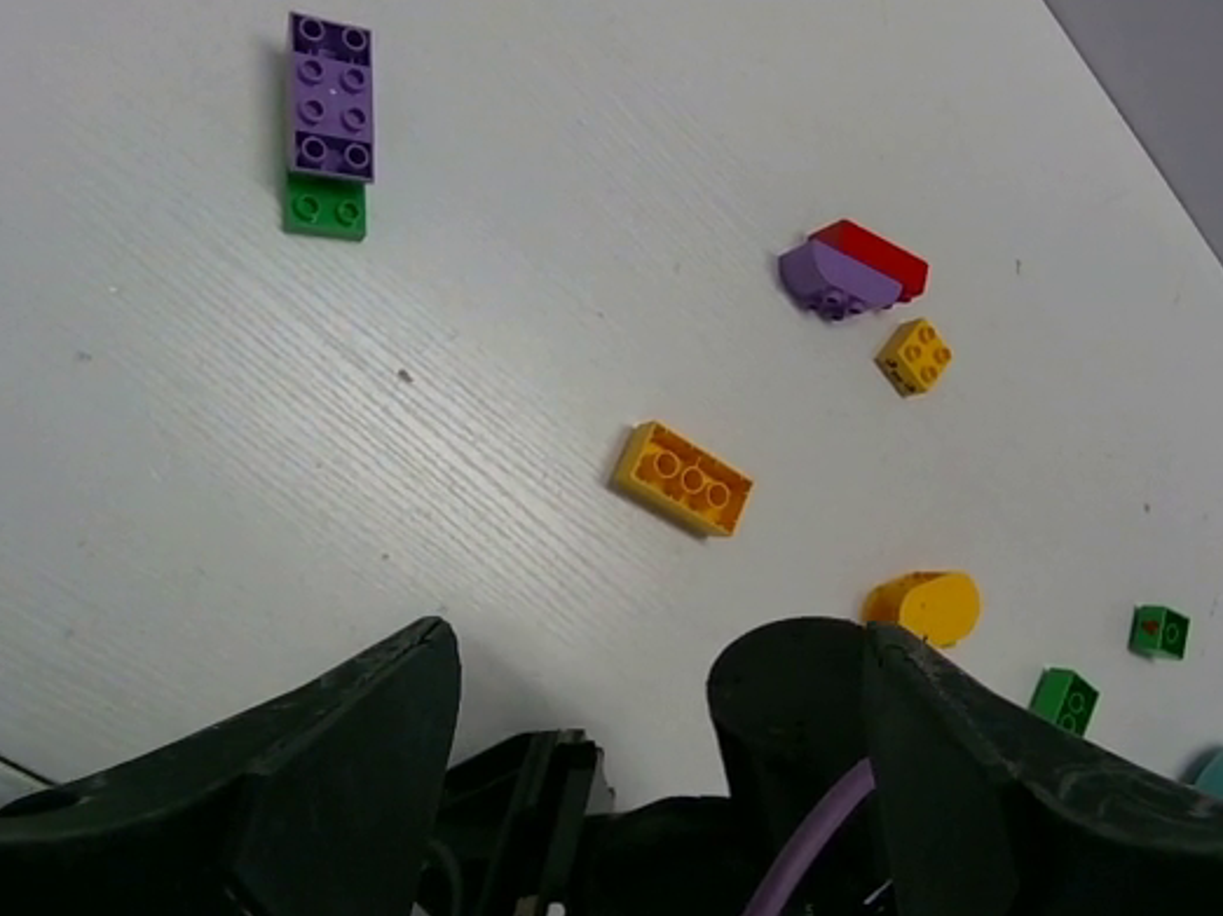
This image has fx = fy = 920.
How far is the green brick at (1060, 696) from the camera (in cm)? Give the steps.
Actual size ≈ 3.8 cm
Opposite edges: (1037, 685), (1090, 711)
Size in the image = √((1090 - 1037)² + (711 - 685)²) = 59 px
Distance = focal length × actual size / size in the image = 920 × 3.8 / 59 = 59.3 cm
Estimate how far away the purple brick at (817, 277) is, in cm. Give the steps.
Actual size ≈ 5.9 cm
Opposite edges: (782, 260), (878, 308)
Size in the image = √((878 - 782)² + (308 - 260)²) = 107 px
Distance = focal length × actual size / size in the image = 920 × 5.9 / 107 = 50.7 cm
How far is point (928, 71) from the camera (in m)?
0.565
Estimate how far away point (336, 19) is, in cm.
39.3
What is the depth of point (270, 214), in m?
0.379
